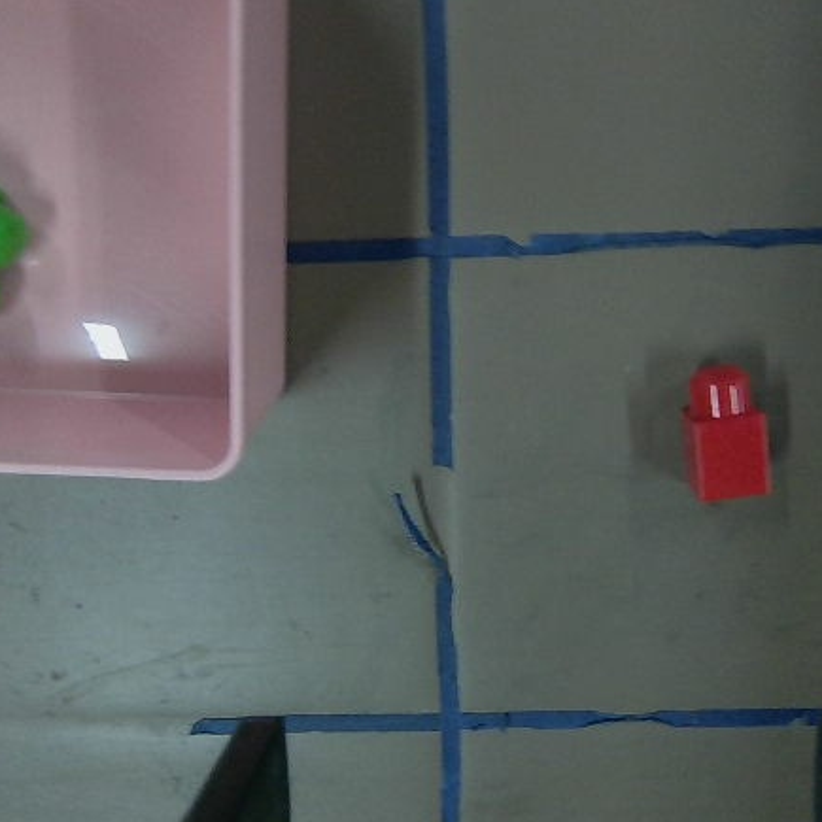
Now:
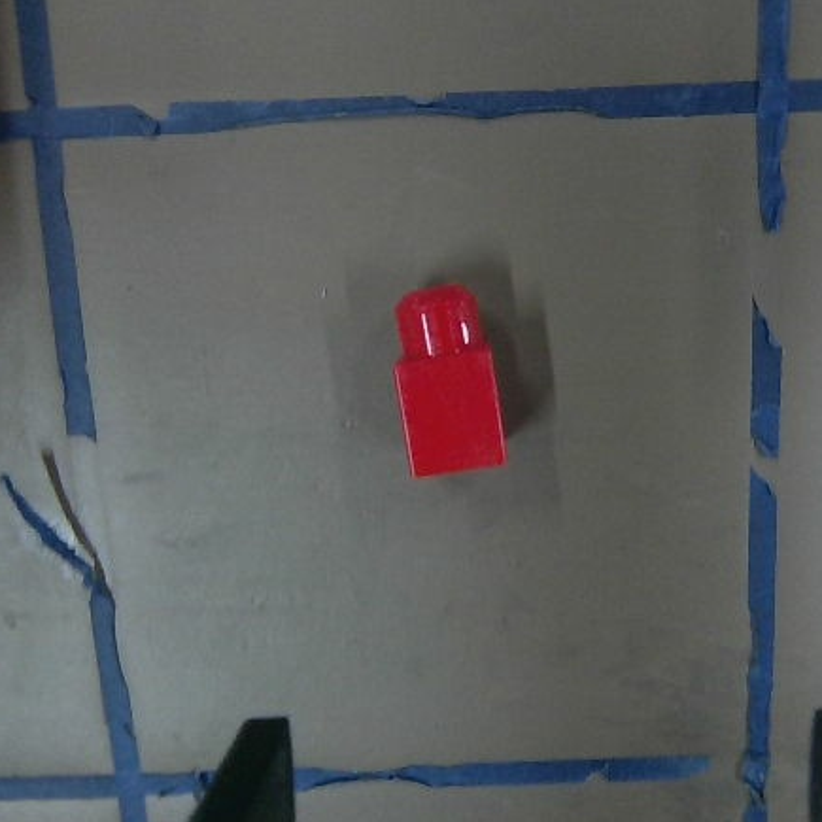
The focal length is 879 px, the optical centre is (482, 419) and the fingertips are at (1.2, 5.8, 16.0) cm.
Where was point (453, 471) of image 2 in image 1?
[732, 499]
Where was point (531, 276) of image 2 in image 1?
[779, 358]
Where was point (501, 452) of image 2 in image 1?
[765, 487]
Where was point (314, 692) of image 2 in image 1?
[595, 655]
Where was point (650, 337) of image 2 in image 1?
out of view
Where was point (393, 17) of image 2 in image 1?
[695, 176]
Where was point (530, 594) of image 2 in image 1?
[761, 586]
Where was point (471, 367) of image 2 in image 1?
[749, 426]
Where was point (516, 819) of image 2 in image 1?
[736, 751]
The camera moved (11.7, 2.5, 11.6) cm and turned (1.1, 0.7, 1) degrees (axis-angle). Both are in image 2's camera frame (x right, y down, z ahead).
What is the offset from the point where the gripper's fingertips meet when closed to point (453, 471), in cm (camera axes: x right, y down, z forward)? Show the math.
In image 1: (732, 499)
Lens distortion: small
Without the rotation = (732, 499) rotated by (-1.1, -0.7, -1) degrees = (722, 511)
Disparity in x = 722 - 453 = 269 px
Pixels from centre = 722 - 482 = 240 px
Depth = (focal length * move right - pixels from centre * move ahead) / disparity = (879 * 11.7 - 240 * 11.6) / 269 = (10284.3 - 2784) / 269 = 7500.3 / 269 = 27.9 cm
Right of the camera = (x - centre x) * depth / focal length = (453 - 482) * 27.9 / 879 = -0.9 cm
Down from the camera = (y - centre y) * depth / focal length = (471 - 419) * 27.9 / 879 = 1.7 cm
From the fingertips = (right, down, depth) - fingertips = (-0.9, 1.7, 27.9) - (1.2, 5.8, 16.0) = (-2.1, -4.1, 11.9) cm
Between the fingers? no
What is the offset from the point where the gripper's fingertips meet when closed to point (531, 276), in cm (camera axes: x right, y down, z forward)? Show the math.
In image 1: (779, 358)
Lens distortion: small
Without the rotation = (779, 358) rotated by (-1.1, -0.7, -1) degrees = (766, 370)
Disparity in x = 766 - 531 = 235 px
Pixels from centre = 766 - 482 = 284 px
Depth = (focal length * move right - pixels from centre * move ahead) / disparity = (879 * 11.7 - 284 * 11.6) / 235 = (10284.3 - 3294.4) / 235 = 6989.9 / 235 = 29.7 cm
Right of the camera = (x - centre x) * depth / focal length = (531 - 482) * 29.7 / 879 = 1.7 cm
Down from the camera = (y - centre y) * depth / focal length = (276 - 419) * 29.7 / 879 = -4.8 cm
From the fingertips = (right, down, depth) - fingertips = (1.7, -4.8, 29.7) - (1.2, 5.8, 16.0) = (0.5, -10.6, 13.7) cm
Between the fingers? no
